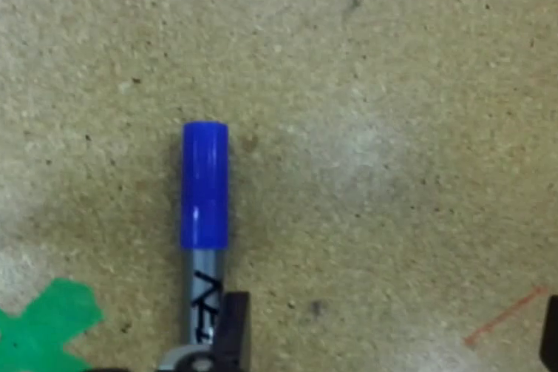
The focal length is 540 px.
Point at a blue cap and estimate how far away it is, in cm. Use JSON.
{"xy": [205, 134], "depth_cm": 19.0}
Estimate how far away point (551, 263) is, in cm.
25.8
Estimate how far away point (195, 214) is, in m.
0.192
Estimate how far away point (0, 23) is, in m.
0.182
